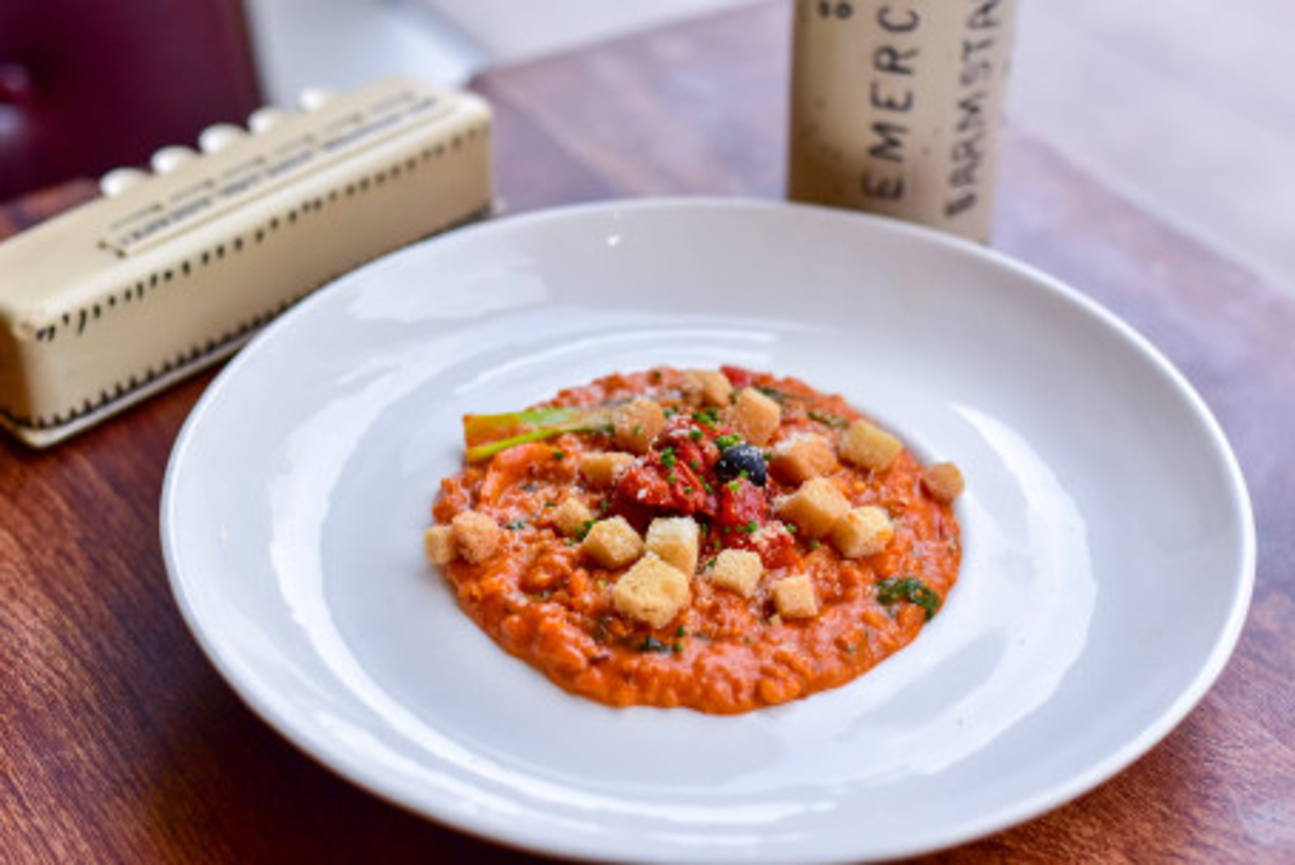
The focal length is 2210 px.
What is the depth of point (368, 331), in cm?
63.1
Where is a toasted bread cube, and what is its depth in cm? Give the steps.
Position in the image: (653, 593)
Edge pixels: (613, 596), (690, 587)
Span in the image = √((690 - 613)² + (596 - 587)²) = 78 px
Real span ≈ 1.9 cm
Depth = focal length × real span / span in the image = 2210 × 1.9 / 78 = 53.8 cm
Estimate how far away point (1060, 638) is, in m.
0.536
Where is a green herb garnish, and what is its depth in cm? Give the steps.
Position in the image: (530, 428)
Edge pixels: (465, 439), (610, 414)
Span in the image = √((610 - 465)² + (439 - 414)²) = 147 px
Real span ≈ 4.0 cm
Depth = focal length × real span / span in the image = 2210 × 4.0 / 147 = 60.1 cm
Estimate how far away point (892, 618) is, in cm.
54.5
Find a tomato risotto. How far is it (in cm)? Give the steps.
Position in the image: (698, 539)
Edge pixels: (431, 527), (954, 550)
Span in the image = √((954 - 431)² + (550 - 527)²) = 524 px
Real span ≈ 13.4 cm
Depth = focal length × real span / span in the image = 2210 × 13.4 / 524 = 56.5 cm
